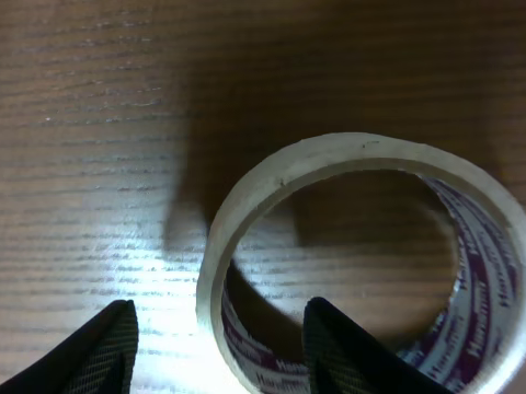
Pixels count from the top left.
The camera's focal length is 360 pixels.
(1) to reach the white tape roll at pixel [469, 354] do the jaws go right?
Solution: yep
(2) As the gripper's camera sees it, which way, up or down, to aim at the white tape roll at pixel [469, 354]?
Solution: down
